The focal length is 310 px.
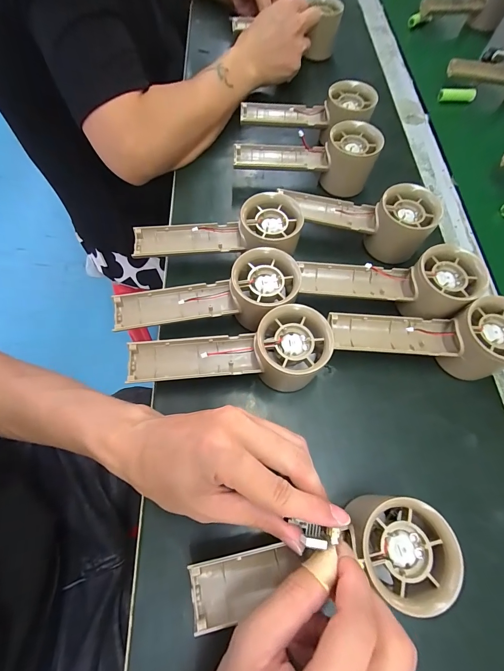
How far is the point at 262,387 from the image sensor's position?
27.2 centimetres

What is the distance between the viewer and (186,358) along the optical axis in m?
0.256

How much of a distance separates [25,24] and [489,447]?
23.28 inches

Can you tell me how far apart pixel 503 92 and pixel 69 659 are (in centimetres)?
91.6

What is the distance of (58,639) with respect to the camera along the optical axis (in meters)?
0.324

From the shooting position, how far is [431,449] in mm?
256

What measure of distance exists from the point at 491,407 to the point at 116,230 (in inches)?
25.70

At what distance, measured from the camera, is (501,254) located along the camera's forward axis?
0.410 meters

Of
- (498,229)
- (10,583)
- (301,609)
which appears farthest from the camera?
(498,229)

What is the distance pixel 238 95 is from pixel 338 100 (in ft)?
0.416

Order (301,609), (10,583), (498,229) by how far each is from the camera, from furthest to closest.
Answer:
(498,229)
(10,583)
(301,609)

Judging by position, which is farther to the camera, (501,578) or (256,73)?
(256,73)

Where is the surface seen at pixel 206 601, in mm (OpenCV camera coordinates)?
(-28, 162, 191)

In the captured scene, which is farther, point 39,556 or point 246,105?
point 246,105

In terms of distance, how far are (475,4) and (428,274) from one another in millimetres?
638

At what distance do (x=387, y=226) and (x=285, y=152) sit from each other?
153 mm

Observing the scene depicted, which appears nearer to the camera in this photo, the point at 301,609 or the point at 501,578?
the point at 301,609

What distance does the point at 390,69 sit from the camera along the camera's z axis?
1.609 feet

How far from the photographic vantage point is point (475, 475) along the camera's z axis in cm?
24.8

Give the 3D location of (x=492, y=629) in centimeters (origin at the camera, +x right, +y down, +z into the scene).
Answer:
(16.1, 19.6, 20.9)

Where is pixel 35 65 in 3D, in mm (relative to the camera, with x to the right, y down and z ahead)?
(-249, -311, 361)

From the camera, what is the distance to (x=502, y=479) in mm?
248

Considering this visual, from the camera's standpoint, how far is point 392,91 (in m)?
0.459
